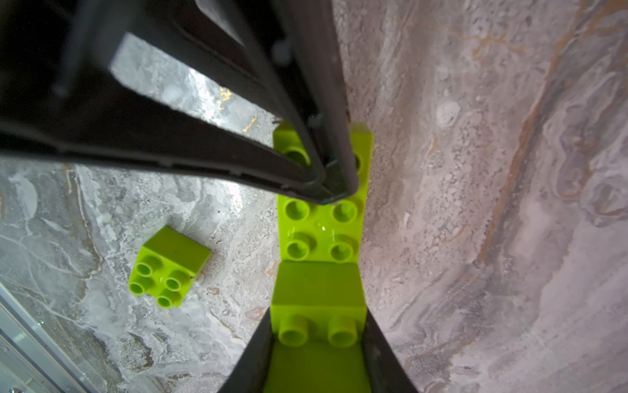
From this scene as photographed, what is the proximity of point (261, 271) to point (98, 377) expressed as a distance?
0.216 m

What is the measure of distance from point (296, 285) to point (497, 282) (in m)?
0.136

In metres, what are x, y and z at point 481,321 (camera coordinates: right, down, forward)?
(0.115, 0.082, 0.151)

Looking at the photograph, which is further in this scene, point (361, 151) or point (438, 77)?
point (438, 77)

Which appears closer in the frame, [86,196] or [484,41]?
[484,41]

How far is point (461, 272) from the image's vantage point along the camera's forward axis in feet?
0.445

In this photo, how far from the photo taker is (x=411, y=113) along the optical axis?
101 mm

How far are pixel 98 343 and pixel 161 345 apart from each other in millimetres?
57

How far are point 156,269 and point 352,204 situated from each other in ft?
0.380

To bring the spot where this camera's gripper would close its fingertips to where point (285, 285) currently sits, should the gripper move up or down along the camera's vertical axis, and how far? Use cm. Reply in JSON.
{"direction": "up", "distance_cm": 2.0}

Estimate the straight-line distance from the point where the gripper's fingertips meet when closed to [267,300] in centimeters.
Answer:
7.2

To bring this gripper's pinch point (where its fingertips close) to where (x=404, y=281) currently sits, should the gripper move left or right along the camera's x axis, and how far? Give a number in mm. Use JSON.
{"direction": "right", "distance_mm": 57}

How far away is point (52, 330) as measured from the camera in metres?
0.185

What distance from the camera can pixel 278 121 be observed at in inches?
4.16

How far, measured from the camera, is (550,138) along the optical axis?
0.102m

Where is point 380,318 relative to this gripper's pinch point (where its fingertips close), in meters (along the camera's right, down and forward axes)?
(0.046, 0.032, 0.060)

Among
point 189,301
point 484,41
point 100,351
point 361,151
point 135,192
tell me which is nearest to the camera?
point 361,151

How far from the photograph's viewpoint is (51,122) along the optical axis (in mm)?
36

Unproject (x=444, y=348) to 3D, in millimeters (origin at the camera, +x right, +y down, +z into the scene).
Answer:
(97, 108, 164)

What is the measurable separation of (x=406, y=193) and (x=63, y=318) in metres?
0.275

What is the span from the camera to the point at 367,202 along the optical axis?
0.396ft

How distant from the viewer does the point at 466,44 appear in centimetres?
9.0

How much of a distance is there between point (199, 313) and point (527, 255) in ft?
0.720

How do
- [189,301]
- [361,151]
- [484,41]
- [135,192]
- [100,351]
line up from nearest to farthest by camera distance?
[361,151] → [484,41] → [135,192] → [189,301] → [100,351]

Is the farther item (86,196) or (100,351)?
(100,351)

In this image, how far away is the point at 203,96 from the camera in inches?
4.08

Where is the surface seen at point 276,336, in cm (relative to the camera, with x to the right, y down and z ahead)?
(-1.3, 4.6, 7.6)
